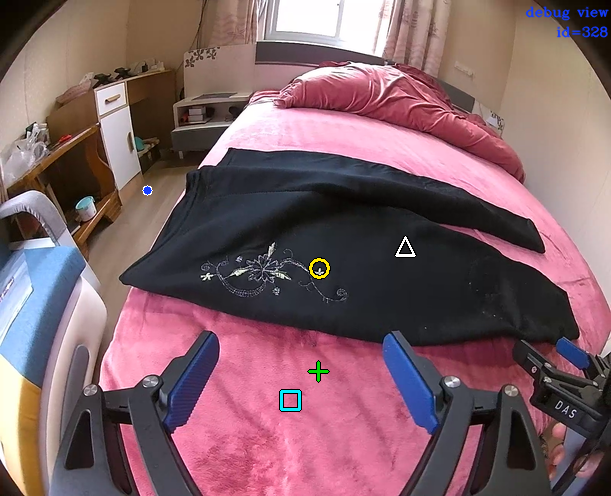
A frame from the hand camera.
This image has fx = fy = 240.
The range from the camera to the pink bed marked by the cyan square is 0.17 meters.
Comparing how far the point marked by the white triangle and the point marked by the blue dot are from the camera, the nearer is the point marked by the white triangle.
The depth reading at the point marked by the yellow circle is 0.24 meters.
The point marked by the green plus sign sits 0.19 meters from the camera.
